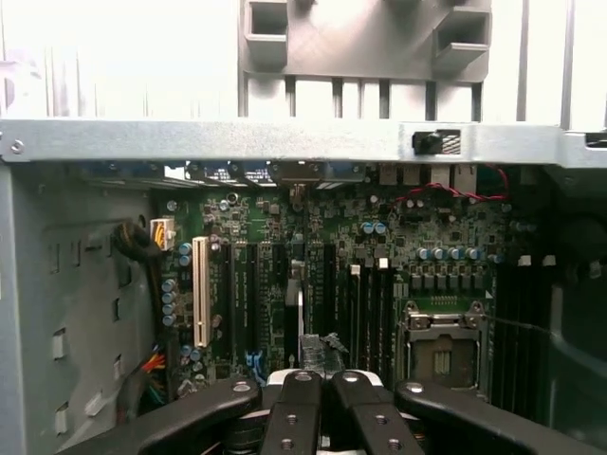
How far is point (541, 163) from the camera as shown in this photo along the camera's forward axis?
0.15 metres

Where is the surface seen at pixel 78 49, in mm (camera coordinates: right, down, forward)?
(-182, -148, 299)

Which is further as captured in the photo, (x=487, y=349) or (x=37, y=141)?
(x=487, y=349)

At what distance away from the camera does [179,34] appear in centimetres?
30.3

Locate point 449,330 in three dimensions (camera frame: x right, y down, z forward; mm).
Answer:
(120, 81, 305)

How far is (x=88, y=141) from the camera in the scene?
0.15 m

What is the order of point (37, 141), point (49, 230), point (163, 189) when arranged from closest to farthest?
point (37, 141), point (49, 230), point (163, 189)

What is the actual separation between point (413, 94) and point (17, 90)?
324mm

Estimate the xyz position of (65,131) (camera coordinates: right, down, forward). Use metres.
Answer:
(-0.093, -0.039, 0.145)

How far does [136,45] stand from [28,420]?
27.4cm

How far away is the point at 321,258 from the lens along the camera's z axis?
0.30 meters

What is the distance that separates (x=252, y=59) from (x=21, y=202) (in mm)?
209

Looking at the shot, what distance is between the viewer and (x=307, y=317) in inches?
11.90

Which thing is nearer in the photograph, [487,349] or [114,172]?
[114,172]

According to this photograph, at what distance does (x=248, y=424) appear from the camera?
94 mm

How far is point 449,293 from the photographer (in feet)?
1.01

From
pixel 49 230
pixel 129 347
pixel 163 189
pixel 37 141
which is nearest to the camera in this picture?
pixel 37 141

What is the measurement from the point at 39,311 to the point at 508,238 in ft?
1.06

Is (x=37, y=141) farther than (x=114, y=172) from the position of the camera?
No

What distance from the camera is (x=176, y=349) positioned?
295mm

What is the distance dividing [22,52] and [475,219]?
390 mm

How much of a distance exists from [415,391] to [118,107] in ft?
1.01

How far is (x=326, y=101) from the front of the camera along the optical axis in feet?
1.03
